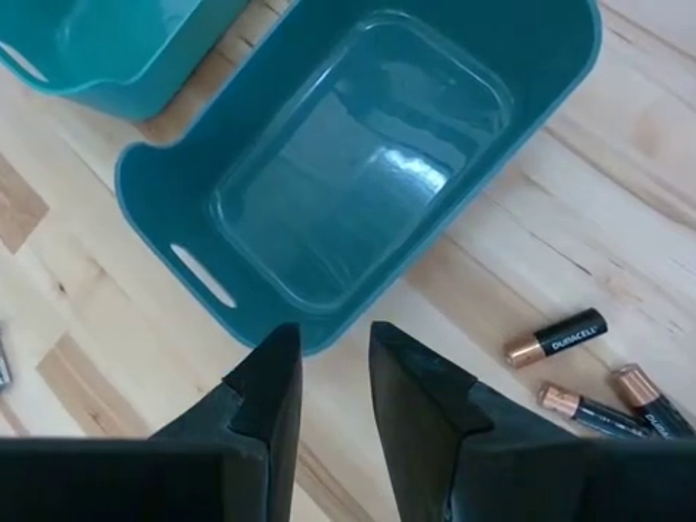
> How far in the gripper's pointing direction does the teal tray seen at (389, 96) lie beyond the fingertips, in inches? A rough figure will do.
8 in
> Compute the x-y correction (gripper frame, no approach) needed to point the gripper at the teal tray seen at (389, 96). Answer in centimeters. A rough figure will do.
5 cm right, 5 cm up
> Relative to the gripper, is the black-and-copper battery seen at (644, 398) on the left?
No
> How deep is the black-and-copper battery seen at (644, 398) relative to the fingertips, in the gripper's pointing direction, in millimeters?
91 mm
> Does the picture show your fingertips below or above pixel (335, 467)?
Above
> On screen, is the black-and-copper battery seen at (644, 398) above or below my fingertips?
Below
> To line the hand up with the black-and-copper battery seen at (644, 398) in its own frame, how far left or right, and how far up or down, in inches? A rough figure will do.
6 in right, 3 in down
